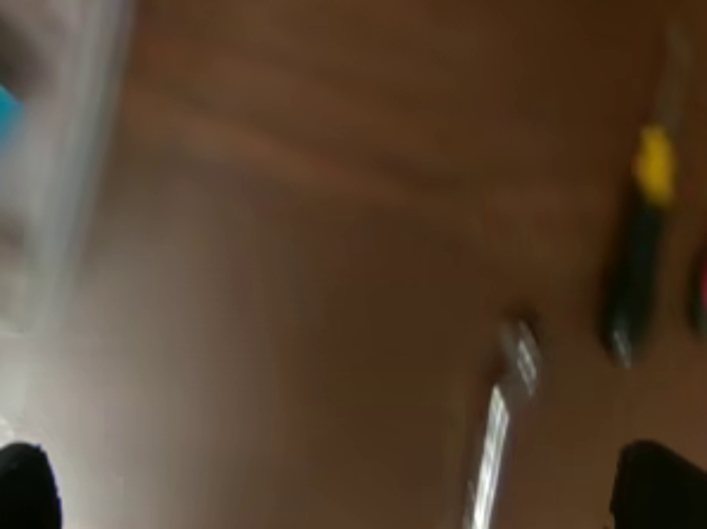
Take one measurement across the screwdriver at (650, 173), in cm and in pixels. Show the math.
Actual size ≈ 15.1 cm
Edges: (618, 360), (677, 26)
Size in pixels = √((677 − 618)² + (360 − 26)²) = 339 px
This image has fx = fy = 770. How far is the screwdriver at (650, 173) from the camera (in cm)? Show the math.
Depth = focal length × actual size / size in pixels = 770 × 15.1 / 339 = 34.3 cm
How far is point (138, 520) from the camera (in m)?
0.339
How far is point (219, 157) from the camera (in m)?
0.311
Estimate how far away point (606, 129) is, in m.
0.339
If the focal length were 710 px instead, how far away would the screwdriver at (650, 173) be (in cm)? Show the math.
Depth = focal length × actual size / size in pixels = 710 × 15.1 / 339 = 31.6 cm
